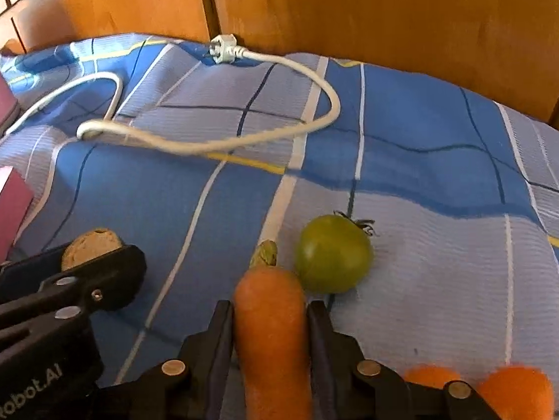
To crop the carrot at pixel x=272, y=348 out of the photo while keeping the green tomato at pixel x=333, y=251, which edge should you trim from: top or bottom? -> bottom
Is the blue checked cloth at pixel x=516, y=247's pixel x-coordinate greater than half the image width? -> yes
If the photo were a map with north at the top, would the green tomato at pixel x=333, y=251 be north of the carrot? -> yes
